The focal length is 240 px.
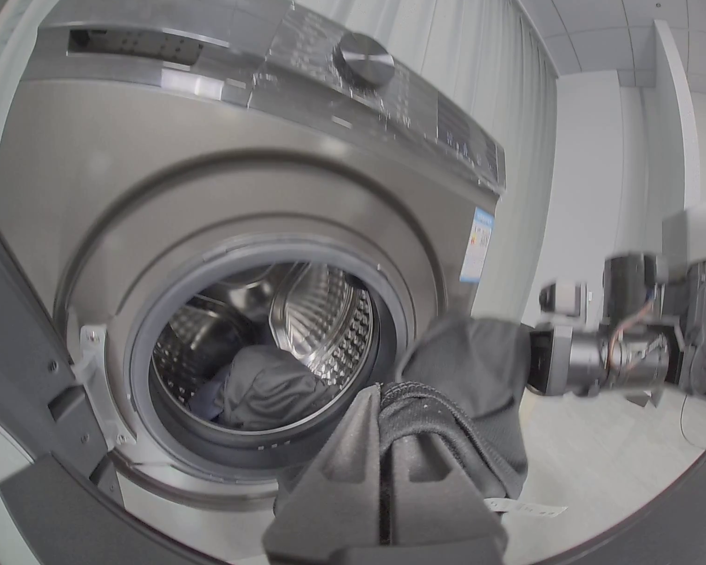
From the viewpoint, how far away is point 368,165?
0.698 feet

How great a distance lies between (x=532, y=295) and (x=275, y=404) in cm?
258.2

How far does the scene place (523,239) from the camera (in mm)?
1688

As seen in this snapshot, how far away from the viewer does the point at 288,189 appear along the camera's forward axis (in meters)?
0.19

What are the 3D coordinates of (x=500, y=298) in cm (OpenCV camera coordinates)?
(115.0, 14.3, 169.7)

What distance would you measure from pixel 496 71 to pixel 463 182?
1659 mm

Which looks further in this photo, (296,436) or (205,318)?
(205,318)

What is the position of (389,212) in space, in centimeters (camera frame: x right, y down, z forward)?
(3.9, -7.4, 24.7)

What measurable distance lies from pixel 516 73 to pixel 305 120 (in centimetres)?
219.6

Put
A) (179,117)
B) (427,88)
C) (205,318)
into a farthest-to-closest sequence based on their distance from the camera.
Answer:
1. (205,318)
2. (427,88)
3. (179,117)

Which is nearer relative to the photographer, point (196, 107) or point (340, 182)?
point (196, 107)

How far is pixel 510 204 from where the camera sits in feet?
4.67

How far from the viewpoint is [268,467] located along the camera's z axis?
282 millimetres

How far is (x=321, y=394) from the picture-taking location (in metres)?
0.38

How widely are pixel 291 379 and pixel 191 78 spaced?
0.41 m

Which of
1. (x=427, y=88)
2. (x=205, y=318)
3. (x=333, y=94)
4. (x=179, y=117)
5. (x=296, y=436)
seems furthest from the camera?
(x=205, y=318)

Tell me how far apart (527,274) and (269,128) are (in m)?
2.44

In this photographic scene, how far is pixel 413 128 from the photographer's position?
214mm

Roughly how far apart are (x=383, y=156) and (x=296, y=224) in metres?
0.11

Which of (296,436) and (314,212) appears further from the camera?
(296,436)

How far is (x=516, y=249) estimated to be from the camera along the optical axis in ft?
5.41

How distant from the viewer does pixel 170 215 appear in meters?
0.15

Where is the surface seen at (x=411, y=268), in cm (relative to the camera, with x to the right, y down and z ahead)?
(7.2, -1.6, 29.1)
